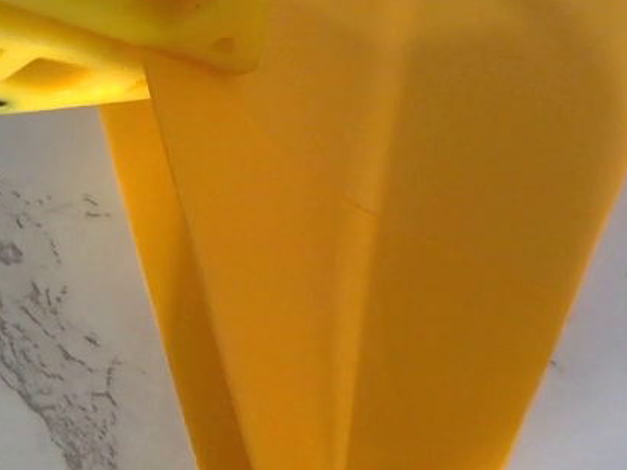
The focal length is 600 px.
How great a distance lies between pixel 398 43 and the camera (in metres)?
0.112

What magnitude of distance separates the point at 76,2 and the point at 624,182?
9.7cm

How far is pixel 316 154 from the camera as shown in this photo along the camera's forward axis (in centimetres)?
10.6

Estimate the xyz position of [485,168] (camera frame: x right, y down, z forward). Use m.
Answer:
(0.030, -0.011, 0.105)

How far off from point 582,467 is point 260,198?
0.070m

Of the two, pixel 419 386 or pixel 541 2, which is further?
pixel 541 2

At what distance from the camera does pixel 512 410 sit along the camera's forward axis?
96 mm

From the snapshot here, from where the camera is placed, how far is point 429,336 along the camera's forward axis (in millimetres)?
97

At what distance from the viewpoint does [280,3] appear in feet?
0.377

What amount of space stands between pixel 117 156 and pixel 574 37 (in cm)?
8.8

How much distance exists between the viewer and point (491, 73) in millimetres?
110

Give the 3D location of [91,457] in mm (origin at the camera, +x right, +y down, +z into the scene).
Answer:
(-37, 37, 95)

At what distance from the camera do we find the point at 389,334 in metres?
0.097

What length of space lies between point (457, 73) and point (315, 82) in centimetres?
2.6

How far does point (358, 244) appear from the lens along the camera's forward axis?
10.1 cm

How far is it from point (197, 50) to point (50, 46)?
0.064 ft

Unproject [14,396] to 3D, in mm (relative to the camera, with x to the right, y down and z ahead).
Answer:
(-51, 27, 98)

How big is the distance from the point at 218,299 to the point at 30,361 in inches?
1.41

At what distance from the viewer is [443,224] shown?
0.335ft
